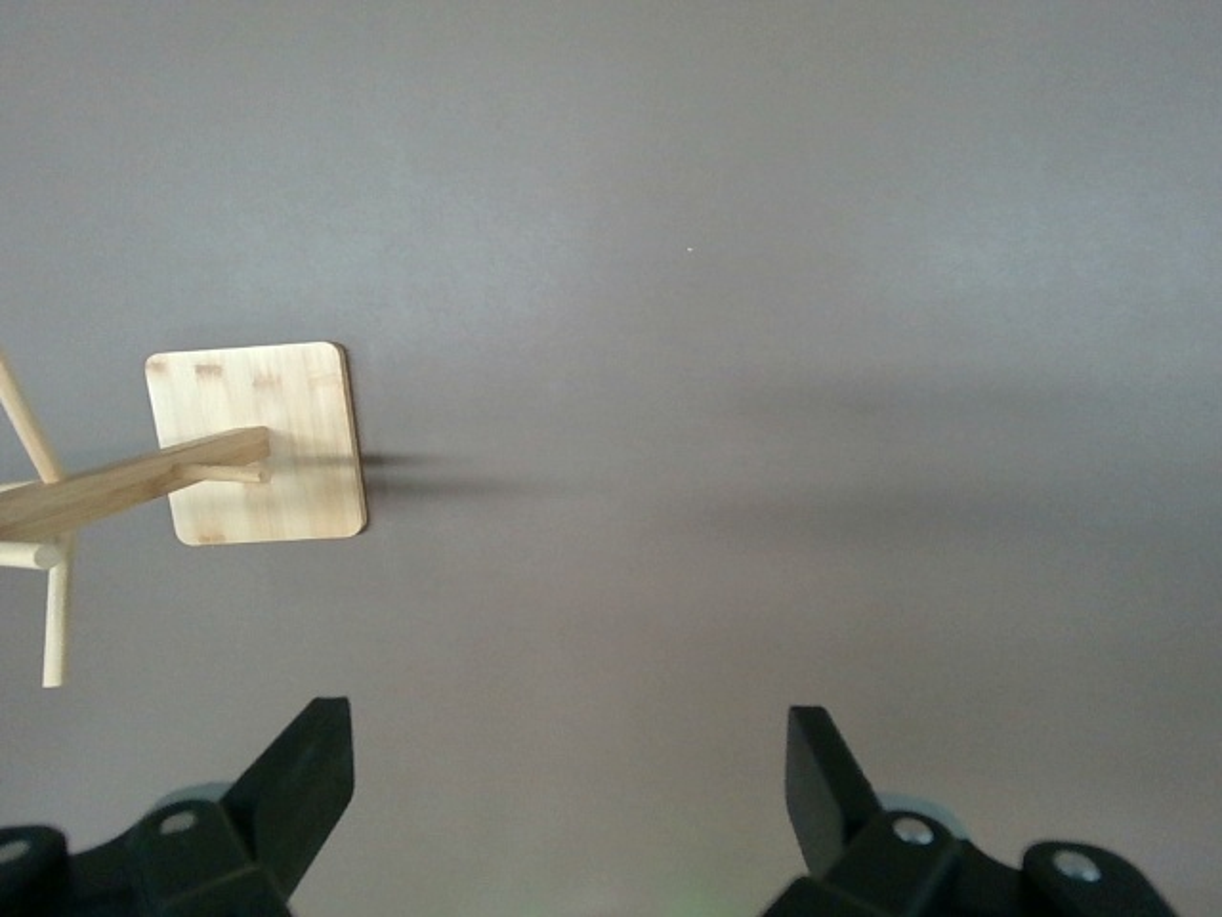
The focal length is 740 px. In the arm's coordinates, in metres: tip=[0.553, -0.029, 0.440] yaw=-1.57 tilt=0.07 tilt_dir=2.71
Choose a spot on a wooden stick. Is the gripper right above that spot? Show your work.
Wooden stick: pixel (35, 511)
Going straight down, the gripper lands at: (620, 460)
Gap right in the picture ≈ -0.281 m
Gap up in the picture ≈ 0.014 m (as if seen from straight overhead; perspective puts the point's pixel below the landing spot)
Picture right, in the arm's axes = (cos(yaw), sin(yaw)) = (cos(-1.57), sin(-1.57)) = (0.001, -1.000)
Picture up, in the arm's axes = (-sin(yaw), cos(yaw)) = (1.000, 0.001)
Move = gap right × picture right + gap up × picture up = -0.281 × (0.001, -1.000) + 0.014 × (1.000, 0.001) = (0.014, 0.281) m
Goal = tip + move = (0.553, -0.029) + (0.014, 0.281) = (0.567, 0.252) m
Length of the move = √(0.014² + 0.281²) = 0.281 m
Lined up (within 0.02 m)? 0.281 ≥ 0.02, so no
